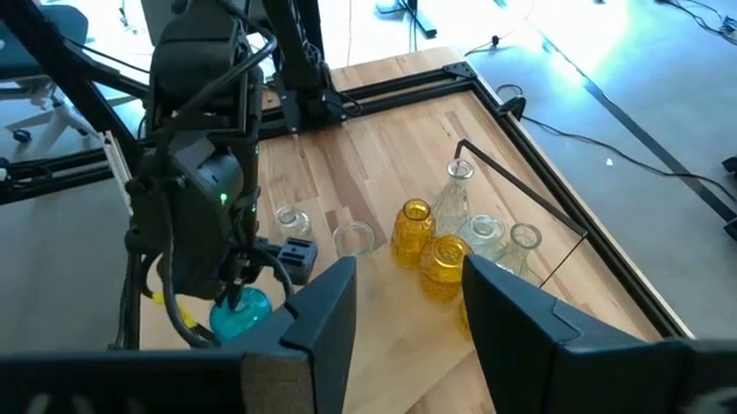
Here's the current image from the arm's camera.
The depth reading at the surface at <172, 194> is 0.25 m.
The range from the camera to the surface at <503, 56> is 2.42 m.
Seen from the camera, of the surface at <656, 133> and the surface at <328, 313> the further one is the surface at <656, 133>.
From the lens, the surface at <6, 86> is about 1.66 m away.
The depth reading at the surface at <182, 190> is 0.24 m.
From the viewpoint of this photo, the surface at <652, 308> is 0.55 m away.
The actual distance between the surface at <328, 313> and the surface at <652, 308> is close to 0.65 m.
